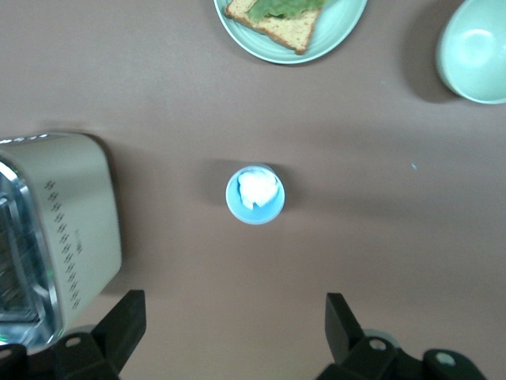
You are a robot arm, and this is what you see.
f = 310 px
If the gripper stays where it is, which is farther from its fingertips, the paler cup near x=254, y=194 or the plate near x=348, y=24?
plate
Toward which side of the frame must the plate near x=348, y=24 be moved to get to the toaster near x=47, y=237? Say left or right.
left
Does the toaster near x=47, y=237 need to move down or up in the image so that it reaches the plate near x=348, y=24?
up
